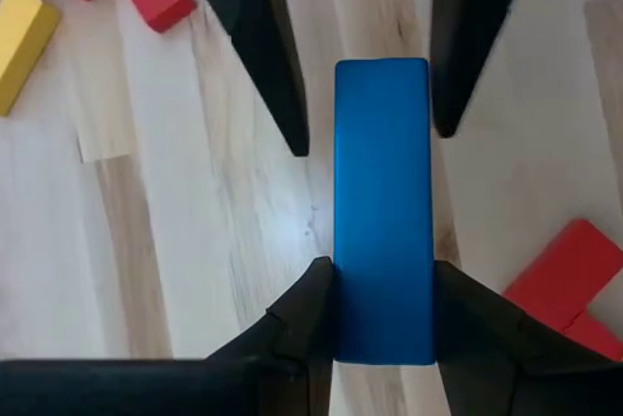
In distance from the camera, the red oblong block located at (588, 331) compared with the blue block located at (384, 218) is farther.
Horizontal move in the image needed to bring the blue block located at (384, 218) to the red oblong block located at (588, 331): right.
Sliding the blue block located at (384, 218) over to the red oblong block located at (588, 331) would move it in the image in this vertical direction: down.
